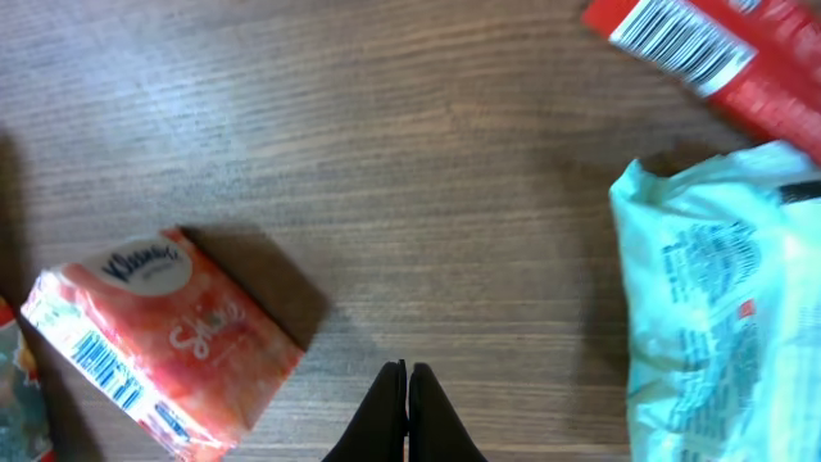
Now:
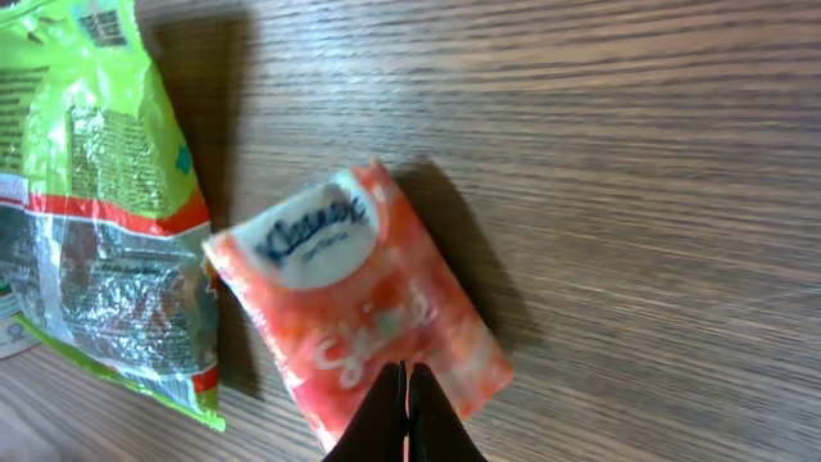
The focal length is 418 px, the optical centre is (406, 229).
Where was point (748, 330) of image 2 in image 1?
[414, 307]
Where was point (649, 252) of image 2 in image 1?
[348, 271]
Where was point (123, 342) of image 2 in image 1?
out of view
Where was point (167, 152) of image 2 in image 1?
out of view
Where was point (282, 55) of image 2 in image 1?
[53, 170]
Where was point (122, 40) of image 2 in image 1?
out of view
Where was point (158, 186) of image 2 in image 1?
out of view
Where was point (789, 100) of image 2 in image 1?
[387, 169]
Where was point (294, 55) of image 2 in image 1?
[64, 169]
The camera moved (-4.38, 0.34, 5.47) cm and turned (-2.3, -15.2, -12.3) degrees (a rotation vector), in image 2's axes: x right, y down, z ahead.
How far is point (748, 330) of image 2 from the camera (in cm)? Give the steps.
Match in image 1: (414, 307)
Lens distortion: small
With the camera's turn undone = (414, 307) rotated by (2.3, 15.2, 12.3) degrees = (511, 304)
Disparity in x = 511 - 748 = -237 px
Pixels from centre = 511 - 406 = 105 px
Depth = (focal length × move right - pixels from centre × move ahead) / disparity = (418 × (-4.38) - 105 × 5.47) / (-237) = (-1830.84 - 574.35) / (-237) = -2405.19 / (-237) = 10.1 cm
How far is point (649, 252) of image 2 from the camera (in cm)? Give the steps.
Match in image 1: (348, 271)
Lens distortion: small
With the camera's turn undone = (348, 271) rotated by (2.3, 15.2, 12.3) degrees = (453, 253)
Disparity in x = 453 - 649 = -196 px
Pixels from centre = 453 - 406 = 47 px
Depth = (focal length × move right - pixels from centre × move ahead) / disparity = (418 × (-4.38) - 47 × 5.47) / (-196) = (-1830.84 - 257.09) / (-196) = -2087.93 / (-196) = 10.7 cm
